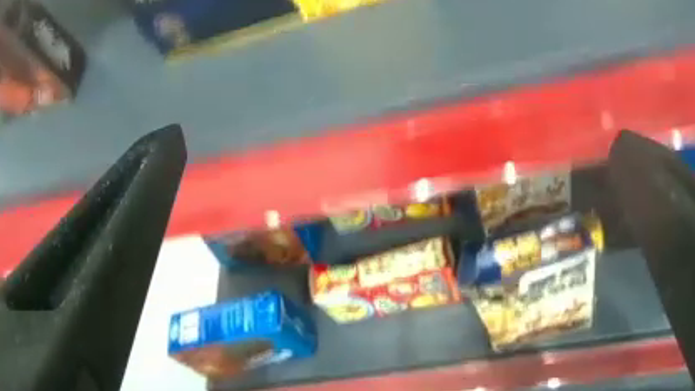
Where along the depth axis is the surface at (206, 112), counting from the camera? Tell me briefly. Maybe 290 mm.
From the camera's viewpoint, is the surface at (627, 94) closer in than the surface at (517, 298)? Yes
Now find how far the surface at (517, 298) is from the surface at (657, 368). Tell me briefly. My estimate is 198 mm.
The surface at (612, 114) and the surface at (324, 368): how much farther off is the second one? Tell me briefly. By about 374 mm.
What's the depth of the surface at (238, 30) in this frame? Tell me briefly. About 308 mm.
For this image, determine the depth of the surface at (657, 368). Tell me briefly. 552 mm, roughly.
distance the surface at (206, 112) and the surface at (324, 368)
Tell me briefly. That's roughly 401 mm.
